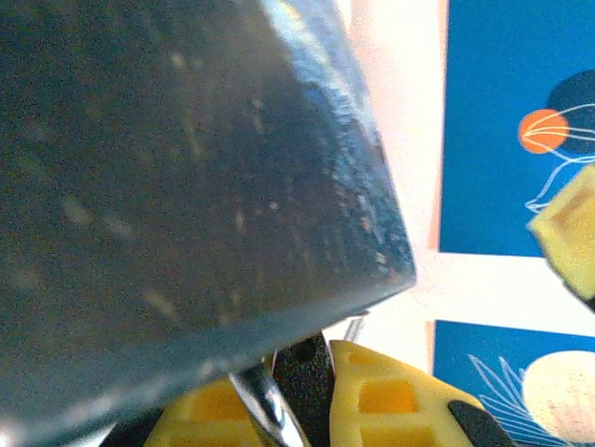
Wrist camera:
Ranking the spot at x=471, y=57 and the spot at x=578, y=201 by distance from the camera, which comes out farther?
The spot at x=471, y=57.
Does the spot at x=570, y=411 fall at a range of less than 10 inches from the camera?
no
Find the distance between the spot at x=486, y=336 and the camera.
The camera is 24.5 inches from the spot at x=486, y=336.
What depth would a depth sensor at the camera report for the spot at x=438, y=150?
Approximately 22.7 inches.
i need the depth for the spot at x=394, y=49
About 21.9 inches from the camera.
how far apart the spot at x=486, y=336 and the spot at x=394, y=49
Approximately 19.1 inches.
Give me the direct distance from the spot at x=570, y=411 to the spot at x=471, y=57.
I'd say 23.0 inches.
